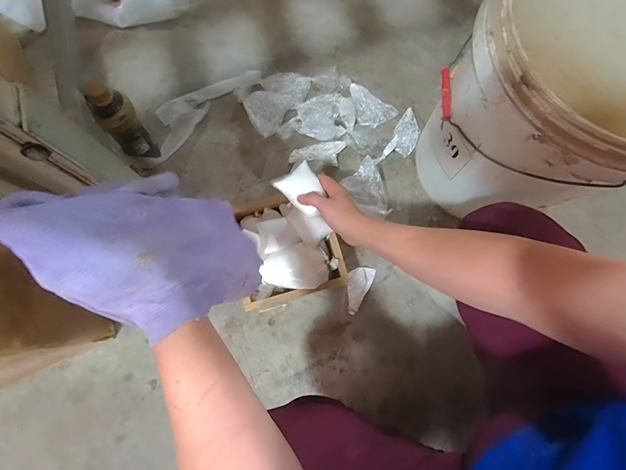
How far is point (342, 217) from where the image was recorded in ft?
1.531

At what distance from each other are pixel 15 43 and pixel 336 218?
2.652 feet

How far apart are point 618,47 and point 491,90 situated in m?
0.295

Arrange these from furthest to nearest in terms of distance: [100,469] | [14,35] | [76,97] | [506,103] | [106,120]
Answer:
[14,35]
[100,469]
[106,120]
[76,97]
[506,103]

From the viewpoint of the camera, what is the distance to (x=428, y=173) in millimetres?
635

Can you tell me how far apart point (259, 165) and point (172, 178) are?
1.203 ft

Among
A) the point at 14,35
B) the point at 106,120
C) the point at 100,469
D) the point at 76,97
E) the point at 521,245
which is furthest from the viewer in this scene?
the point at 14,35

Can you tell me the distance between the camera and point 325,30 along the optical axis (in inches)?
30.03

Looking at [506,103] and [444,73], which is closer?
[506,103]

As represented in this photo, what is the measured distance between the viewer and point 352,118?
0.703 m

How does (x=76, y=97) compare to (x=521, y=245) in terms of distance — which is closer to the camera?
(x=521, y=245)

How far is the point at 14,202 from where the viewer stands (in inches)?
8.27

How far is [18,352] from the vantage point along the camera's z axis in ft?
1.393

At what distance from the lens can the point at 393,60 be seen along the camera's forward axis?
741 millimetres

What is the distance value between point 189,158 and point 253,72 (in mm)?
244

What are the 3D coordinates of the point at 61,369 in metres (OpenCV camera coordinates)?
(-0.475, 0.254, 0.627)

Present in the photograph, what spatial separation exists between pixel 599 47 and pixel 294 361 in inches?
27.94

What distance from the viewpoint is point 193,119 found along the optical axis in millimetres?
708

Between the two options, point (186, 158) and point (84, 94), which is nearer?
point (84, 94)

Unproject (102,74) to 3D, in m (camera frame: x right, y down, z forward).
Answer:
(-0.448, -0.341, 0.707)

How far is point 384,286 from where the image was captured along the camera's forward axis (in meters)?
0.654

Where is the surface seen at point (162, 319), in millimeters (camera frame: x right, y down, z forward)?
(-108, 61, 239)

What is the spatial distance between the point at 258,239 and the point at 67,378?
17.92 inches
